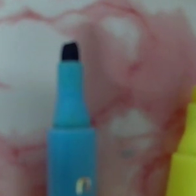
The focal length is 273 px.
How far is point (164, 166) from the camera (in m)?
0.101
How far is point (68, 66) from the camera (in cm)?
8.4
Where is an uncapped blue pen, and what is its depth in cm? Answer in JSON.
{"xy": [70, 142], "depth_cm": 7.6}
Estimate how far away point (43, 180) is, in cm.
9.6
